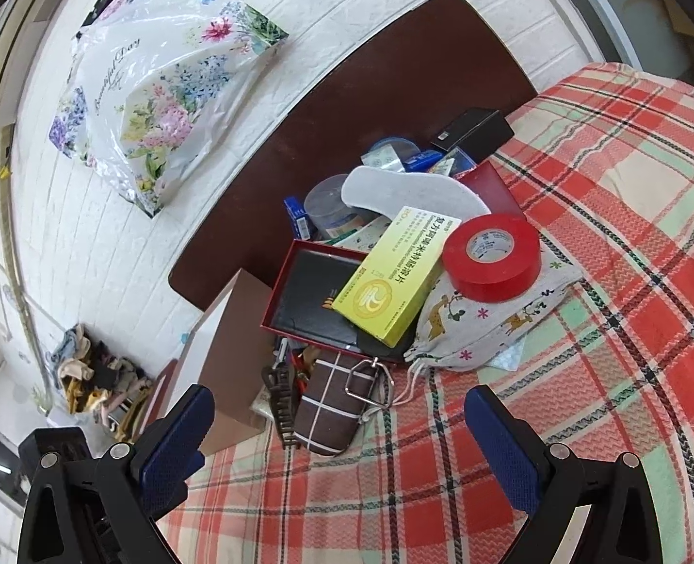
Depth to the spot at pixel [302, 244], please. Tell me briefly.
31.6cm from the camera.
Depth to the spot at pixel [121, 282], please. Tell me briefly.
65.7cm from the camera.
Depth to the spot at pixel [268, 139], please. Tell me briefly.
45.3cm from the camera.
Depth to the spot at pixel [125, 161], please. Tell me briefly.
41.0cm from the camera.
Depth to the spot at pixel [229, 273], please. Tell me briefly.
62.1cm from the camera.
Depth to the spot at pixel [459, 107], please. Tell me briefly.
40.3cm from the camera.
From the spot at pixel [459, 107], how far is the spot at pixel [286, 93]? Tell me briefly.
Straight line: 28.8cm.
